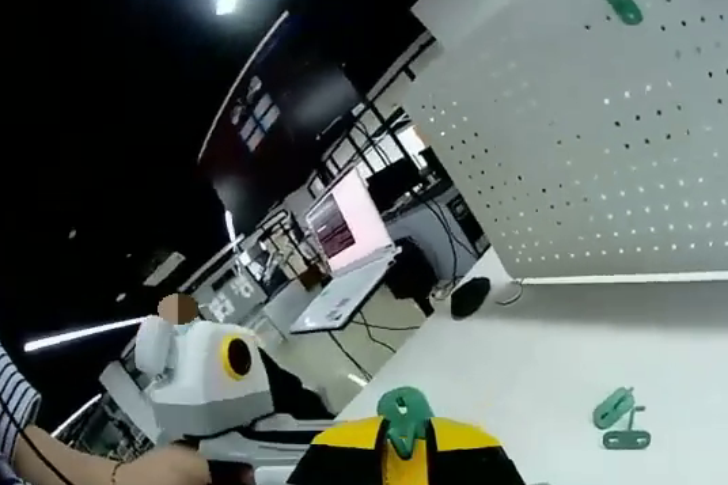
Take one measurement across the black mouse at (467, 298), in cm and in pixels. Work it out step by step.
Real size ≈ 9.1 cm
Edges: (451, 311), (489, 282)
Size in pixels = √((489 − 451)² + (311 − 282)²) = 48 px
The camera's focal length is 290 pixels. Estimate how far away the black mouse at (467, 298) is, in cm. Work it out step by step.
Distance from the camera = focal length × real size / size in pixels = 290 × 9.1 / 48 = 55.0 cm
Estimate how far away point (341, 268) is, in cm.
88.5
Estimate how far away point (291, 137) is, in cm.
57.8
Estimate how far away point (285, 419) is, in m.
0.169
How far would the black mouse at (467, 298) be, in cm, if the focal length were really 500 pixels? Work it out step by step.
Distance from the camera = focal length × real size / size in pixels = 500 × 9.1 / 48 = 94.8 cm
